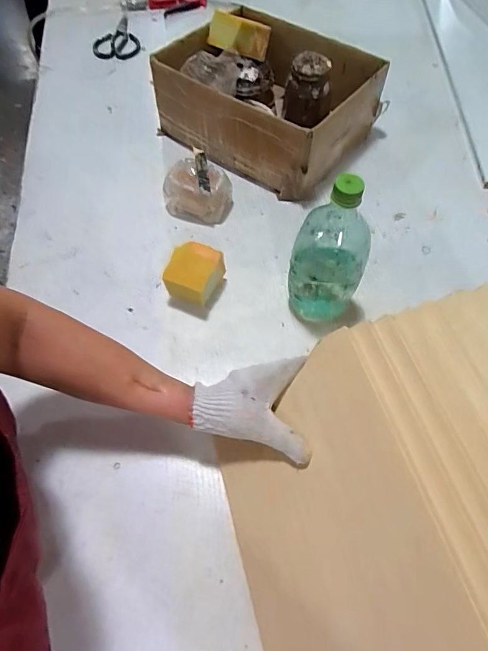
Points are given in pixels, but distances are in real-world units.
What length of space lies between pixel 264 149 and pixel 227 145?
0.081 metres

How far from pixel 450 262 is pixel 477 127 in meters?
0.601

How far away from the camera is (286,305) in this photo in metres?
0.578

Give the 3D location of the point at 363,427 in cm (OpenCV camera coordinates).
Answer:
(11.0, 9.5, 38.8)

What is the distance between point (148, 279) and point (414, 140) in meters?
0.561

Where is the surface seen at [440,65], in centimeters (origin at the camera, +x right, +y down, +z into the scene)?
(42.2, -55.9, 90.0)

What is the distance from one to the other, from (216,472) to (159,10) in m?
1.101

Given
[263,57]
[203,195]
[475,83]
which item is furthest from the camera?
[475,83]

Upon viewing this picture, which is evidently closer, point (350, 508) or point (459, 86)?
point (350, 508)

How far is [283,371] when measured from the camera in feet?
1.391

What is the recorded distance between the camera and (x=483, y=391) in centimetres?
38.9

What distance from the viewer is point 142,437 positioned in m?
0.487

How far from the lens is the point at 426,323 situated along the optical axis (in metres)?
0.412

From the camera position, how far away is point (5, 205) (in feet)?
6.232

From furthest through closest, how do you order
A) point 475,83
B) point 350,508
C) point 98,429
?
1. point 475,83
2. point 98,429
3. point 350,508

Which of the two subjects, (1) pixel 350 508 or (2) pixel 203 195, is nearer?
(1) pixel 350 508

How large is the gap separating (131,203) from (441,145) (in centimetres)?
57.5

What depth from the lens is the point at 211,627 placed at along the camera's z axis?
0.394m

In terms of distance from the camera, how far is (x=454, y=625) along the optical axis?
0.309 meters

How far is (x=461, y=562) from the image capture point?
1.060 feet

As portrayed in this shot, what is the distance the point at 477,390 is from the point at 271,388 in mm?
191

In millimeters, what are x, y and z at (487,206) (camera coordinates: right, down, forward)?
(400, -196, 688)

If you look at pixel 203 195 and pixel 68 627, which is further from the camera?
pixel 203 195
